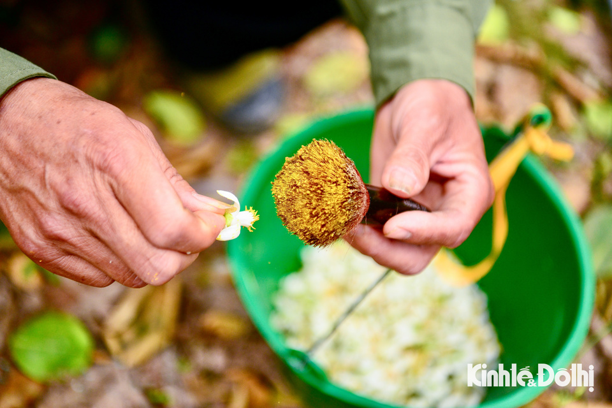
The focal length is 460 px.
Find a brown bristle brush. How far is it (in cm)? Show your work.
Position in the image: (329, 196)
Opposite edges: (272, 182), (428, 210)
Size in pixels = sqrt((428 - 272)**2 + (210 - 182)**2) = 158 px
Real size ~ 9.3 cm
Depth = focal length * real size / size in pixels = 460 * 9.3 / 158 = 27.1 cm
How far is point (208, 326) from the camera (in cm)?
50.1
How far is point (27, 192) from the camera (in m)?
0.262
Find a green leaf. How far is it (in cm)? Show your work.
Position in the image: (51, 347)
Opposite edges: (9, 349), (93, 344)
Size in pixels = sqrt((93 - 9)**2 + (349 - 344)**2) = 84 px
Real size ~ 8.0 cm
Depth = focal length * real size / size in pixels = 460 * 8.0 / 84 = 43.8 cm
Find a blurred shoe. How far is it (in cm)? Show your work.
Position in the image: (242, 92)
Opposite edges: (196, 98), (283, 87)
Size in pixels = sqrt((283 - 196)**2 + (98 - 87)**2) = 88 px
Real size ~ 12.3 cm
Depth = focal length * real size / size in pixels = 460 * 12.3 / 88 = 64.3 cm
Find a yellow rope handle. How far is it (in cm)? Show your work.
Position in the image: (501, 185)
Opposite edges: (454, 284), (549, 113)
Size in pixels = sqrt((549 - 454)**2 + (284 - 113)**2) = 196 px
Real size ~ 17.4 cm
Depth = focal length * real size / size in pixels = 460 * 17.4 / 196 = 40.8 cm
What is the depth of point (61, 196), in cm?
25.3
